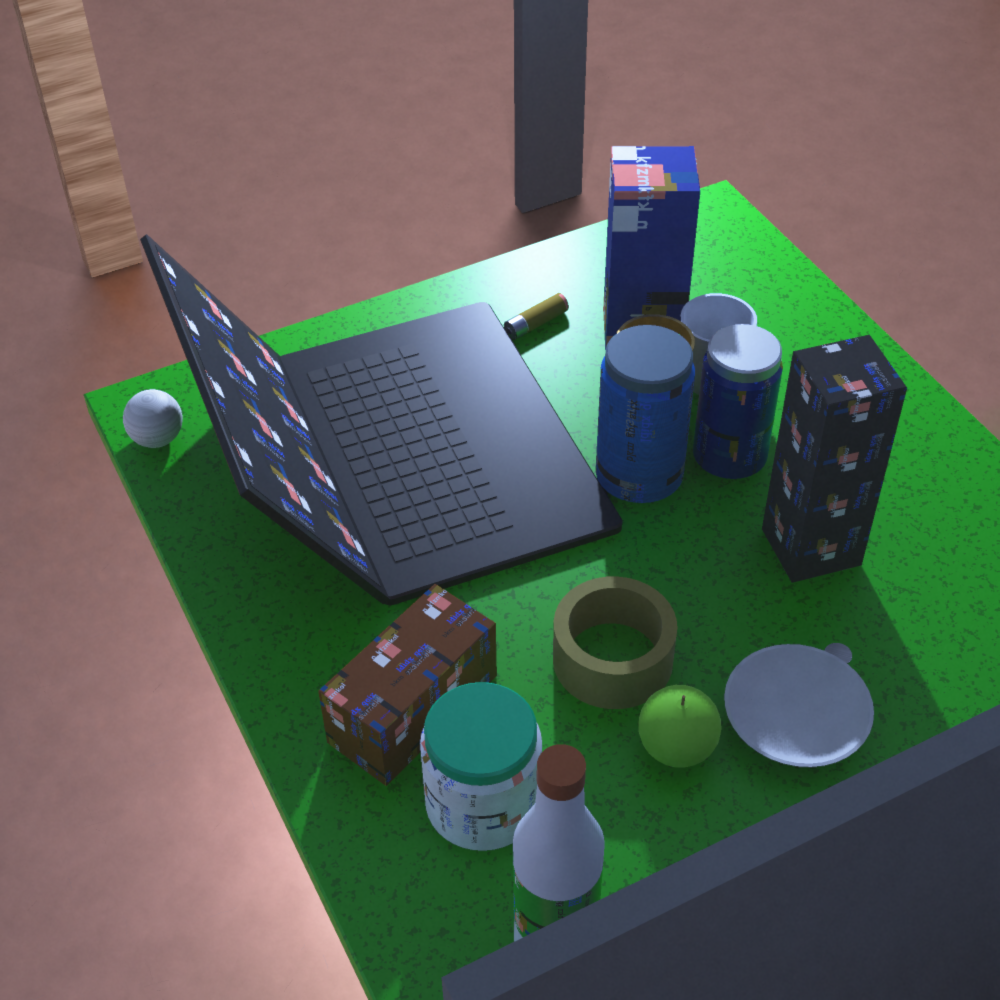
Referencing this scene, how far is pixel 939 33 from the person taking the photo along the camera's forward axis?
335.9cm

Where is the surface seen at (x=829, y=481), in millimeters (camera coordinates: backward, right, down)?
(-1224, 267, -15)

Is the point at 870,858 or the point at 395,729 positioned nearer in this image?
the point at 870,858

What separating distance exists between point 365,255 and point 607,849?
188.8 centimetres

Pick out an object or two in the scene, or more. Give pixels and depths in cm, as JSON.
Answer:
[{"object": "battery", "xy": [536, 316], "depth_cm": 152.8}, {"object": "box", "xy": [649, 233], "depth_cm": 140.1}]

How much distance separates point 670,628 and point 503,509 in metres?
0.215

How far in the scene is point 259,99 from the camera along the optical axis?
126.48 inches

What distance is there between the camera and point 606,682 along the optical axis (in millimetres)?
1200

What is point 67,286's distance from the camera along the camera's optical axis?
279.9cm

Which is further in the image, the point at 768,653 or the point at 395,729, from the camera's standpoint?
the point at 768,653

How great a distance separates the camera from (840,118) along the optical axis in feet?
10.300

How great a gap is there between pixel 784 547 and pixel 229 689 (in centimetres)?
48.8

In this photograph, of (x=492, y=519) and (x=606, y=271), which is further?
(x=606, y=271)

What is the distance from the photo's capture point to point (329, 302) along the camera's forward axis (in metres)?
2.759

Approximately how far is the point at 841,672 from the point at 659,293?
427 mm

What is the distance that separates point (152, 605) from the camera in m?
2.286

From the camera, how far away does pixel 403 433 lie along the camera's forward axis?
4.674 ft

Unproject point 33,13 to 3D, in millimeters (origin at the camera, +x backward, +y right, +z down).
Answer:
(-2422, -749, -781)
